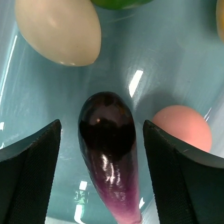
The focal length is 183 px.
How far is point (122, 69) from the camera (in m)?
0.162
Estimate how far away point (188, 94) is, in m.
0.174
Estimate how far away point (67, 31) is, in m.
0.116
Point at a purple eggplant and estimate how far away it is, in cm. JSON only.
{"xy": [109, 144], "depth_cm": 13.0}
